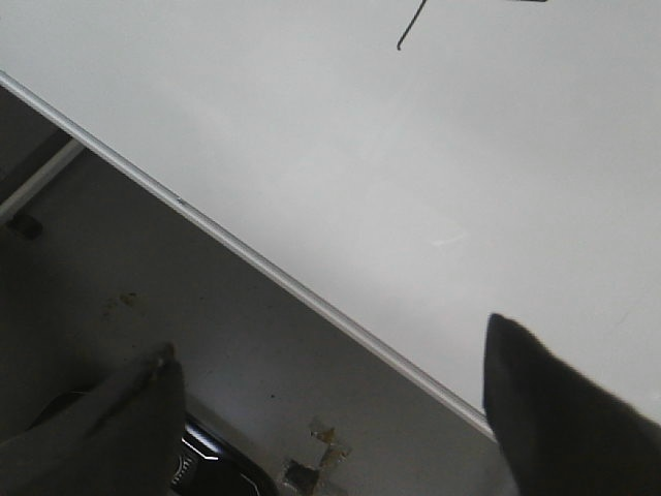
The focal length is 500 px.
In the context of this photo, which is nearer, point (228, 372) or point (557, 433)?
point (557, 433)

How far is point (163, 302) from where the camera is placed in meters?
0.971

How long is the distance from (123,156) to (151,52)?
0.376 feet

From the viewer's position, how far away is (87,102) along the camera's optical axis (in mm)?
483

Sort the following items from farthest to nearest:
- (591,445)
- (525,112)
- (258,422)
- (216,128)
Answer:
(258,422), (216,128), (525,112), (591,445)

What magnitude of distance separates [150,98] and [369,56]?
219mm

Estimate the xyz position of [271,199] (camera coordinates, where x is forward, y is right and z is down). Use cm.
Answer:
(43.2, -5.4, -3.2)

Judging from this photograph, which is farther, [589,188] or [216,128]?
[216,128]

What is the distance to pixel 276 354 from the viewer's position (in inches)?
37.84

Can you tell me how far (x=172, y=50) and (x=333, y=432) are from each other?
73.9 centimetres

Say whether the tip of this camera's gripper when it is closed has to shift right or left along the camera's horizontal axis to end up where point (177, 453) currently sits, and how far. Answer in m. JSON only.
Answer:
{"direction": "left", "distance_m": 0.035}

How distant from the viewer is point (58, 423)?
8.1cm

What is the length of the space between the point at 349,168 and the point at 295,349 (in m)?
0.651

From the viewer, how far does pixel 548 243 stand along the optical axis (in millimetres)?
329

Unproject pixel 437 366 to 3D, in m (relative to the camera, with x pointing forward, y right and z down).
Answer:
(0.426, 0.087, 0.109)

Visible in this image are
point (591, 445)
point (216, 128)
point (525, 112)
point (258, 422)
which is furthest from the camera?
point (258, 422)

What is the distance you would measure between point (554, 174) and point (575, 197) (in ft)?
0.064

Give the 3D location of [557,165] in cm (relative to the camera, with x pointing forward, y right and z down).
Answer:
(30.4, 13.3, -4.3)

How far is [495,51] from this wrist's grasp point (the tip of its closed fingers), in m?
0.239

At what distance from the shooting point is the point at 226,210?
18.27 inches

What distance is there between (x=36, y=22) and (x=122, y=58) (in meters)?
0.106

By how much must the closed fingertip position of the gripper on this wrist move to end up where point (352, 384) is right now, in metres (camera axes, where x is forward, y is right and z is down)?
(0.837, 0.034, 0.246)

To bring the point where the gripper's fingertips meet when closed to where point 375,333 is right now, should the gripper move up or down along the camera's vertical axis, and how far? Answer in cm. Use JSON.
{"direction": "down", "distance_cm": 5.3}

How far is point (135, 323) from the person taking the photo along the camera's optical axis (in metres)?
0.959

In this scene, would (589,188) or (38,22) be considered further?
(38,22)

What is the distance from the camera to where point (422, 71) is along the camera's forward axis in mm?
317

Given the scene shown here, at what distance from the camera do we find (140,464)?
9.2 centimetres
